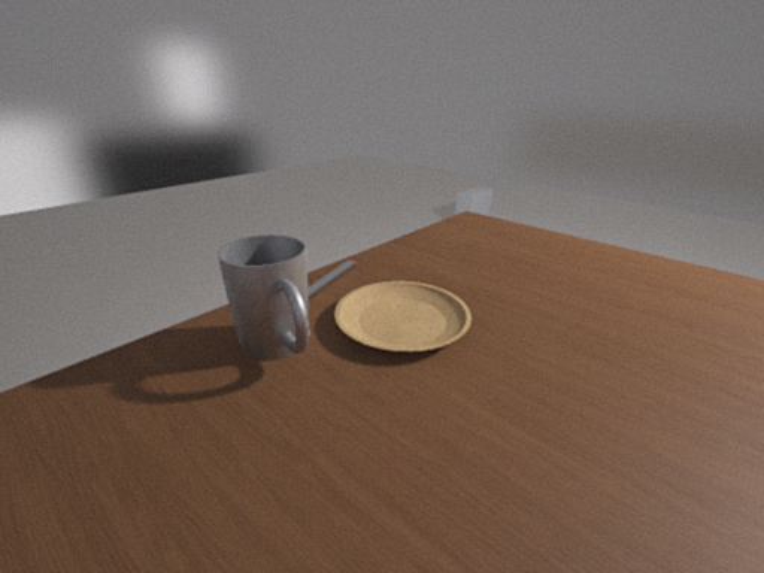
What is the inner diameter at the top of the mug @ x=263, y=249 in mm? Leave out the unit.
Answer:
66
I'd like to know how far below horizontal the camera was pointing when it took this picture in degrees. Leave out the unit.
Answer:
27
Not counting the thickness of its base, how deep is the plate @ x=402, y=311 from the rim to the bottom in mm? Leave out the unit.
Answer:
10
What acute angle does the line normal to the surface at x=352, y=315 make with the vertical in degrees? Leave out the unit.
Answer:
21
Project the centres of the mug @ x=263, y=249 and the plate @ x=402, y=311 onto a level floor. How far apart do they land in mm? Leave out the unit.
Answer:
123
